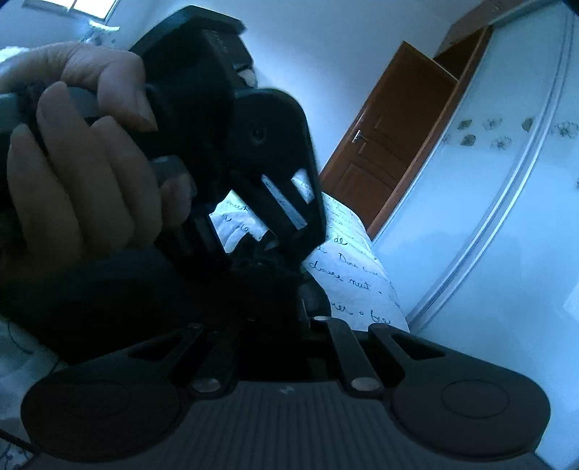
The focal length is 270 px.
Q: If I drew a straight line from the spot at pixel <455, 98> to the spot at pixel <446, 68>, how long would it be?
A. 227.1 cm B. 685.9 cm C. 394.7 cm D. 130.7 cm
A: D
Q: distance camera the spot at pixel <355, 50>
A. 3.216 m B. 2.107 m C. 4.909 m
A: B
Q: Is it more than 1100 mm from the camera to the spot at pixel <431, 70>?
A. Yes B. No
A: A
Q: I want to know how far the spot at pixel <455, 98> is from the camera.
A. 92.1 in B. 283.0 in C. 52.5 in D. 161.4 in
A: C
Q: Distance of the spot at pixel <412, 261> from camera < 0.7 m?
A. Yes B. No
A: B
